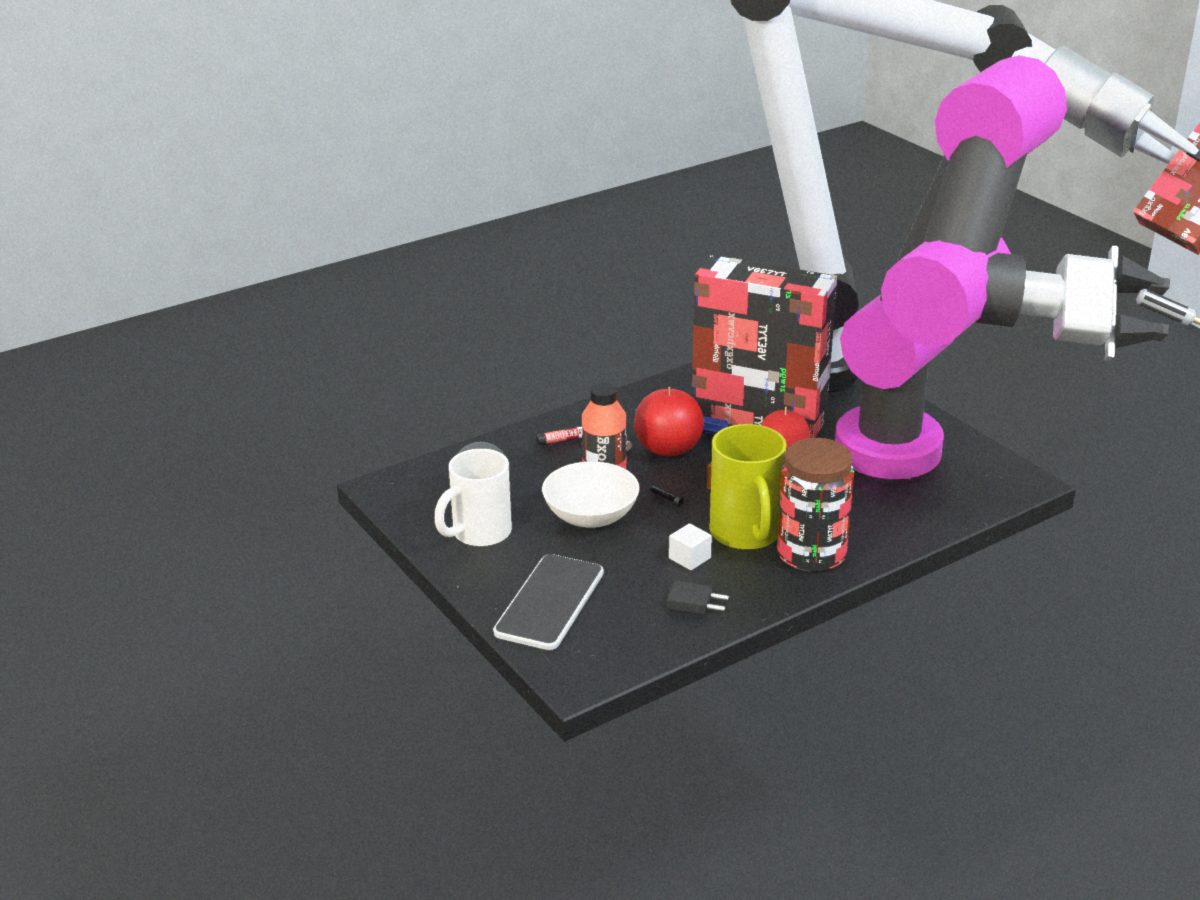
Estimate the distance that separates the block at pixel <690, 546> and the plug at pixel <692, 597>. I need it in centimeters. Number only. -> 7
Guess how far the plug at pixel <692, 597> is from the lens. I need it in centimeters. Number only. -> 166
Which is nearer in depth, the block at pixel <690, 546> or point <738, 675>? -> block at pixel <690, 546>
